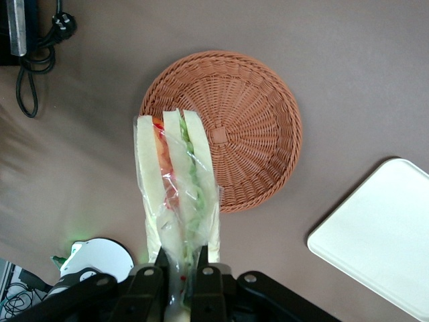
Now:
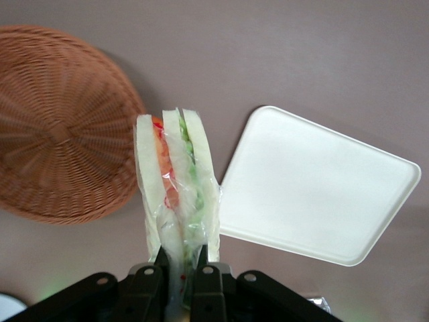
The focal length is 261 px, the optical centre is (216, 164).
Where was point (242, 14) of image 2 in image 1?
[412, 77]
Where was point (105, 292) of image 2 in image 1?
on the gripper
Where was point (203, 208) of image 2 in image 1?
moved
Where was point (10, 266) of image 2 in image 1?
[135, 225]
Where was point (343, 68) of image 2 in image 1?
out of view
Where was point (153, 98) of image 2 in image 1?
[304, 127]
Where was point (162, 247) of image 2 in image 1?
on the gripper
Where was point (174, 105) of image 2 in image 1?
[320, 139]
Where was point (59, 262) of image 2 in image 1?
hidden
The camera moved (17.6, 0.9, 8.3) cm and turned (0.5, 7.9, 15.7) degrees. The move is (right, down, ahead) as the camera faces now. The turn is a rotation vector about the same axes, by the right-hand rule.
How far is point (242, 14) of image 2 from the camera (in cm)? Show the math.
Match in image 1: (412, 77)
Lens distortion: small
Without the rotation = (412, 77) rotated by (-0.5, -7.9, -15.7) degrees = (334, 45)
Parallax in x = 334 - 242 = 92 px
Pixels from centre = 334 - 216 = 118 px
Depth = (focal length * move right - pixels from centre * move ahead) / parallax = (261 * 17.6 - 118 * 8.3) / 92 = (4593.6 - 979.4) / 92 = 3614.2 / 92 = 39.3 cm
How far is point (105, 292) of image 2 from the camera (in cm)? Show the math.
Match in image 1: it moves with the camera, so can't triangulate
Depth by eye: about 10.3 cm
